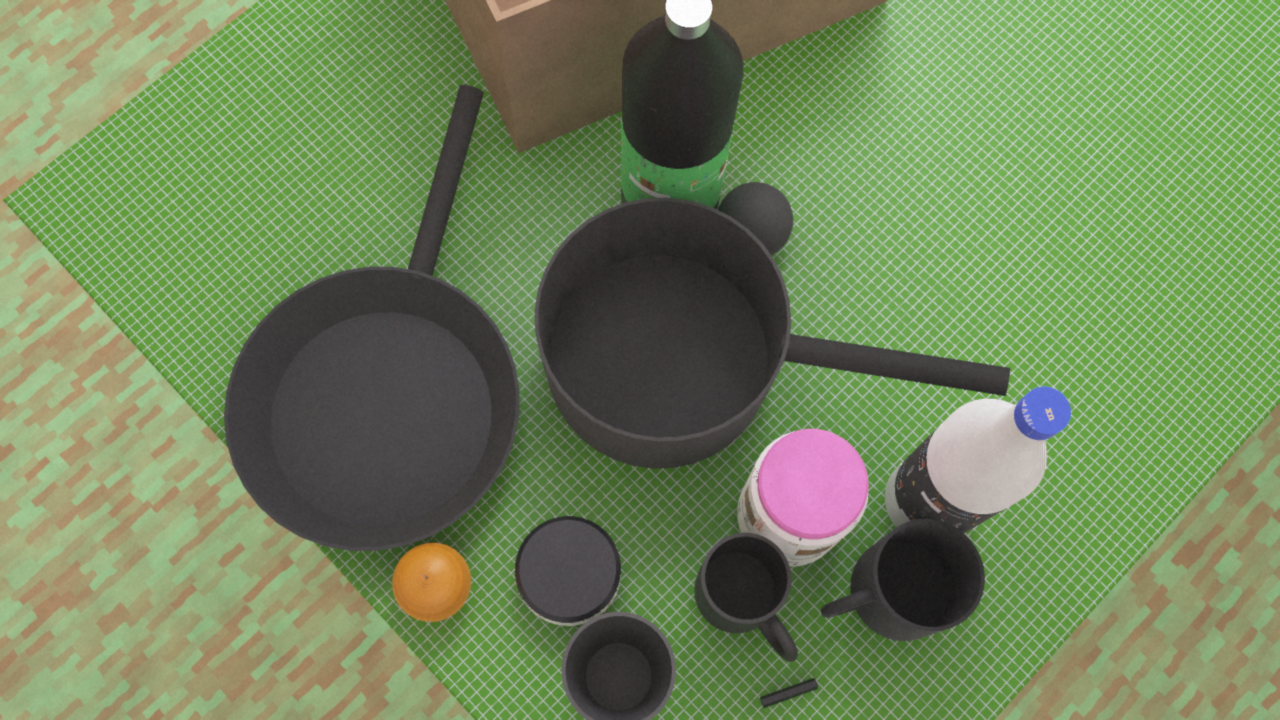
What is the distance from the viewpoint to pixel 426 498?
41.38 inches

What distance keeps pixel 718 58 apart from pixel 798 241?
0.283 m

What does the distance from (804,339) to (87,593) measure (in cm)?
134.7

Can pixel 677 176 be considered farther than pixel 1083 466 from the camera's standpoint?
No

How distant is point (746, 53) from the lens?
1.167 metres

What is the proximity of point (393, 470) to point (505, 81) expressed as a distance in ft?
1.096

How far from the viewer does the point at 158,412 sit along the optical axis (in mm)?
1951

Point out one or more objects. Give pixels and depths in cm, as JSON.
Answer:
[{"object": "mug", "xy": [746, 589], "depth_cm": 103.4}, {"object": "cup", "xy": [618, 668], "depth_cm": 101.4}]

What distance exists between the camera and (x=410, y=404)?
1074 mm

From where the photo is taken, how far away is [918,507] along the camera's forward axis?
972 millimetres

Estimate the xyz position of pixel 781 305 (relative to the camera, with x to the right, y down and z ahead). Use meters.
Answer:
(0.113, -0.043, 1.007)

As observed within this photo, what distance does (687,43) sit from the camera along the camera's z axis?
0.854 m

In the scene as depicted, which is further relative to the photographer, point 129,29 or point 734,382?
point 129,29

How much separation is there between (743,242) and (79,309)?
137.3 centimetres

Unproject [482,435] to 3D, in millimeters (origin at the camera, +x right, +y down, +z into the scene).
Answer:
(-133, 64, 1067)

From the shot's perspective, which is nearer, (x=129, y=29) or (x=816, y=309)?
(x=816, y=309)

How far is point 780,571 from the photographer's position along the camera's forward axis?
98.5cm

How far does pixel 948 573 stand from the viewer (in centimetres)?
103.3
